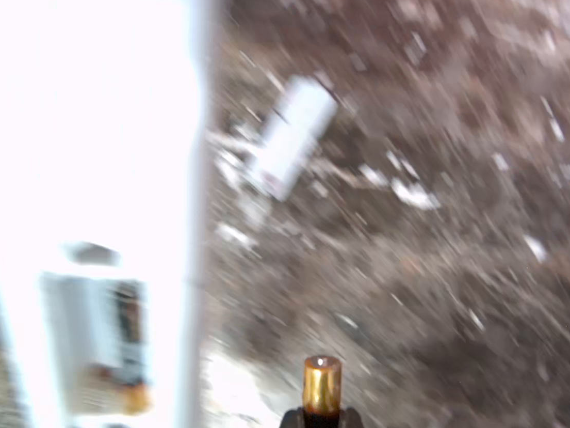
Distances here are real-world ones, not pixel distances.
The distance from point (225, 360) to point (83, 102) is 13.6 centimeters.
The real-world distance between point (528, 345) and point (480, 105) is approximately 10.9 centimeters.
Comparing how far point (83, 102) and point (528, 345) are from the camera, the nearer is point (83, 102).
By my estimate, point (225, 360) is 17.3 centimeters from the camera.
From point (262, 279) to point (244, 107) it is 9.4 centimeters.
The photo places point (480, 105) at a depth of 16.9 centimeters.
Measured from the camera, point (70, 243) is 8.1 centimeters away.
